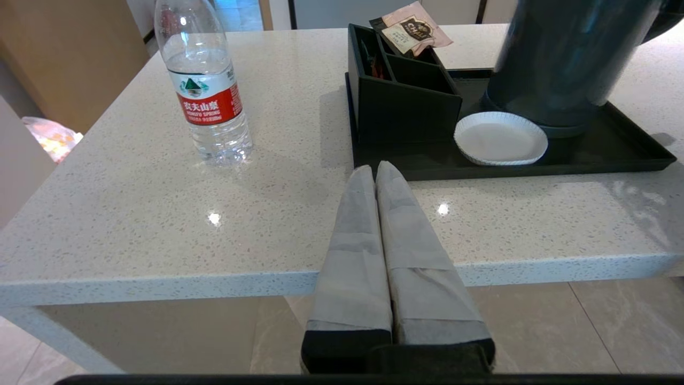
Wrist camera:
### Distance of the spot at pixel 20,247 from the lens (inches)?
Estimated at 13.2 inches.

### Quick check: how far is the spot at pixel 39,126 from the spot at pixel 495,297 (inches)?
Somewhere around 88.1 inches.

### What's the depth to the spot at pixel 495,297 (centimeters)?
Estimated at 123.9 centimeters.

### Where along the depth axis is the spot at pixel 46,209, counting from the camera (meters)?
I'd estimate 0.371 meters.

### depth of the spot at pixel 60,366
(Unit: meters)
That's 1.116 meters.

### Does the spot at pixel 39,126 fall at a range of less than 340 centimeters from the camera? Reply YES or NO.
YES

